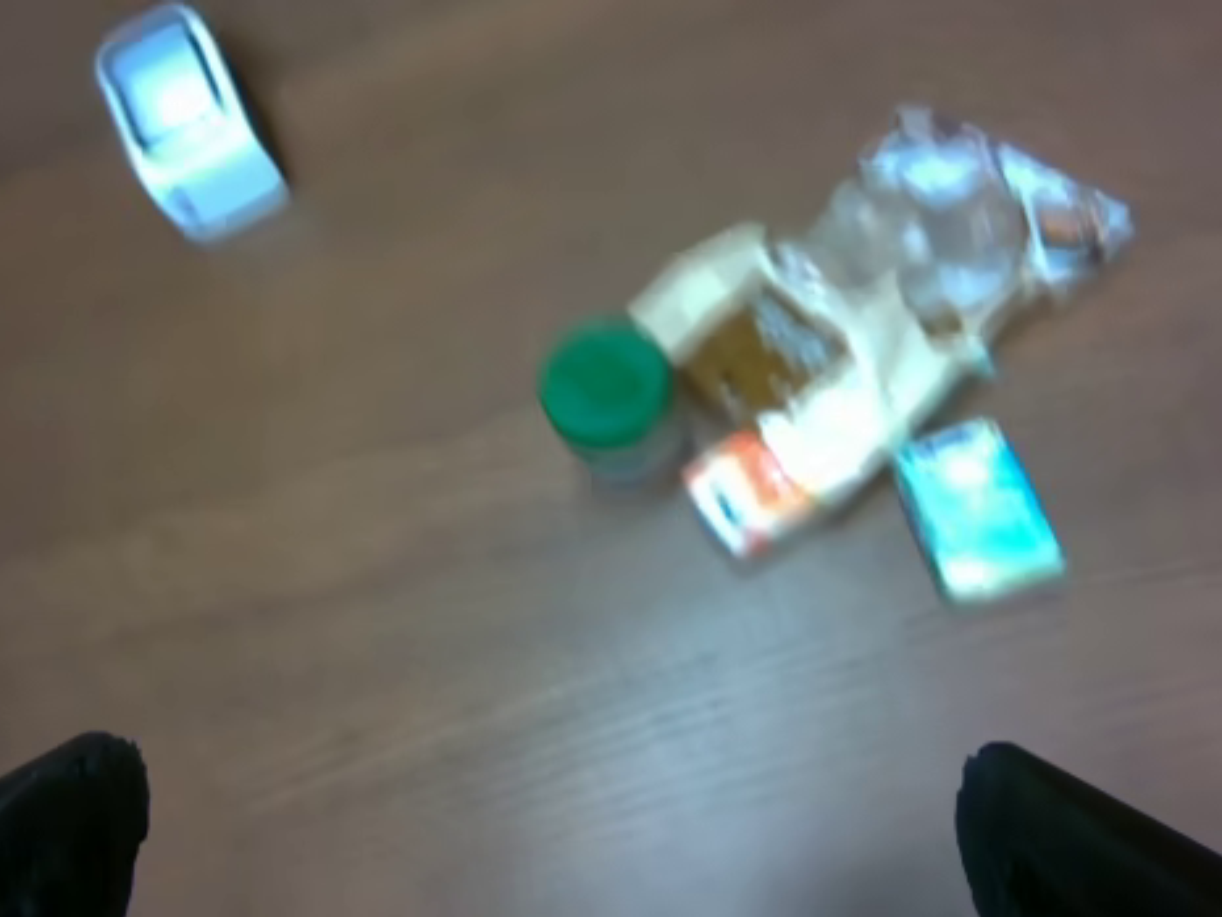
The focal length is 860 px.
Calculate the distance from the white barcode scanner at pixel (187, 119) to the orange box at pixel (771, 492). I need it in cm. 47.9 centimetres
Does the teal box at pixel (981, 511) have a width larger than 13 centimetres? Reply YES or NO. NO
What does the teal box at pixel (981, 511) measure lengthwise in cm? 8.2 centimetres
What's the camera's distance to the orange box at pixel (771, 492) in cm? 42.4 centimetres
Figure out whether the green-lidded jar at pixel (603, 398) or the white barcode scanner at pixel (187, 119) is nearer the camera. The green-lidded jar
